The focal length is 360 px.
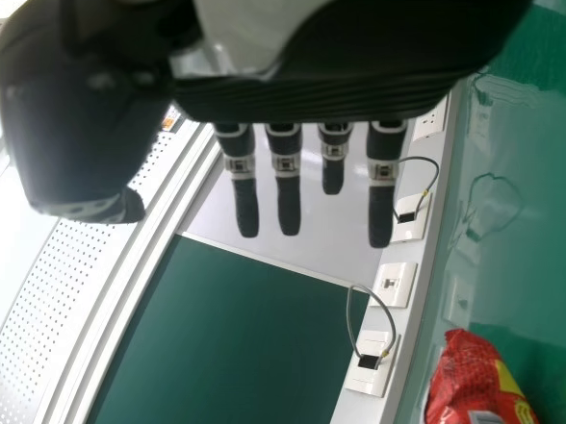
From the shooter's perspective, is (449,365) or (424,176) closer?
(449,365)

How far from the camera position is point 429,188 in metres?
0.567

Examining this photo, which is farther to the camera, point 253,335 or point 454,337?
point 253,335

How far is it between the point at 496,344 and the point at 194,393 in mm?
470

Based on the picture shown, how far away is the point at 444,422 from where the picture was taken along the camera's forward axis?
123 millimetres

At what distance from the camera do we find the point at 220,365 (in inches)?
21.49

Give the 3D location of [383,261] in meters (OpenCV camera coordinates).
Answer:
(0.164, 0.082, 0.575)

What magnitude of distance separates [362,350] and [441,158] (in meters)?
0.342

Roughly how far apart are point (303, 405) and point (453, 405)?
43.7 cm

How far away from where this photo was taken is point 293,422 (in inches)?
19.56

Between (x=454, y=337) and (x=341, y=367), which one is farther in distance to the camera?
(x=341, y=367)

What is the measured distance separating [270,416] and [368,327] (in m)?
0.204

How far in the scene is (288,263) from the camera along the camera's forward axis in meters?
0.619

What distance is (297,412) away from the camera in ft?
1.650

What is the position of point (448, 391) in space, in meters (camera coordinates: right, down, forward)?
(0.073, 0.080, 0.140)

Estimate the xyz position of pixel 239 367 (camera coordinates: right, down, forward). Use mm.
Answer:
(-71, 247, 543)

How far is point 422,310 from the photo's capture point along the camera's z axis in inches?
19.39

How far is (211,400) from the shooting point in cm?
52.2

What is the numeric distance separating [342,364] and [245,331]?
163 mm

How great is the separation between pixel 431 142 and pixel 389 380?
1.348 ft

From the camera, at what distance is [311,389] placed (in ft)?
1.696
